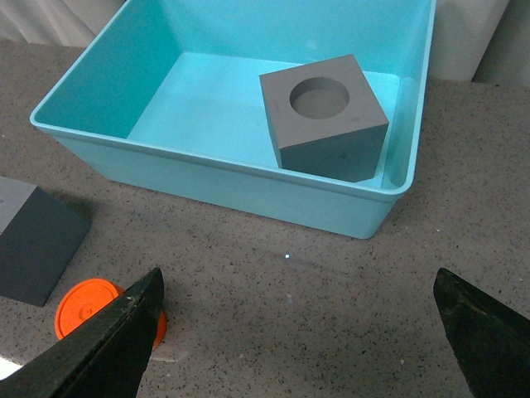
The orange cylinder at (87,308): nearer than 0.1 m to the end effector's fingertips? No.
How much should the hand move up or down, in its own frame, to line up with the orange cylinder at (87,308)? Down by 0.101 m.
